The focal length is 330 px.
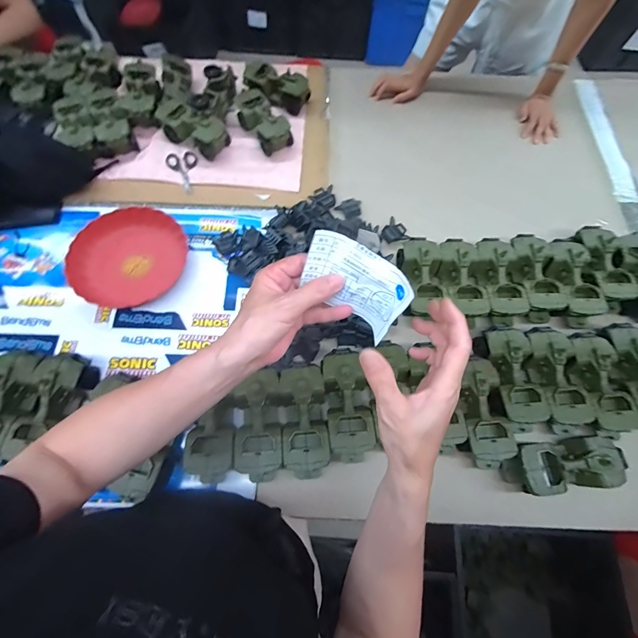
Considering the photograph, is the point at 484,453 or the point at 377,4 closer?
the point at 484,453

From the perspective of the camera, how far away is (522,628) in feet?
3.16

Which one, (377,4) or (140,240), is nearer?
(140,240)

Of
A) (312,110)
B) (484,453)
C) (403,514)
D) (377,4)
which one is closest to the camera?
(403,514)

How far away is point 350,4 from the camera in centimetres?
188.8

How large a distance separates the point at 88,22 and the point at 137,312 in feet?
4.67

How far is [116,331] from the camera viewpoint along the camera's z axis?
0.68 m

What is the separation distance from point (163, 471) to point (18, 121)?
3.001 feet

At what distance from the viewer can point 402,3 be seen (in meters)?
1.78

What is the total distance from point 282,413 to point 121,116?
32.47 inches

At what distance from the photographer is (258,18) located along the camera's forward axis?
191.0cm

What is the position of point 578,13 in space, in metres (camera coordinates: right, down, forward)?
(0.583, -0.687, 0.751)

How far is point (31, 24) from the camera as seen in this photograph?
1011 millimetres

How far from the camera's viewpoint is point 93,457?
29.7 centimetres

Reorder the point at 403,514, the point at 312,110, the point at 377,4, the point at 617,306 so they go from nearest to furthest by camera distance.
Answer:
the point at 403,514 < the point at 617,306 < the point at 312,110 < the point at 377,4

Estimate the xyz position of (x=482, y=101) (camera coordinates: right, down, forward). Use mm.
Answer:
(461, -614, 943)

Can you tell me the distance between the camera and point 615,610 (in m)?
0.81

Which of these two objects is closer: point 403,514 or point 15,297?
point 403,514

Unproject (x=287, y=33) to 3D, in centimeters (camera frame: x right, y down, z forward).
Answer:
(-18.5, -169.0, 197.8)

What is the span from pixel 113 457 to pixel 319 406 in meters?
0.38

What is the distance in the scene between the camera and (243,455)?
544 mm

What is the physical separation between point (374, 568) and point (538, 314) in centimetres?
60.1

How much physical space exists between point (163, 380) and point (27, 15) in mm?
1378
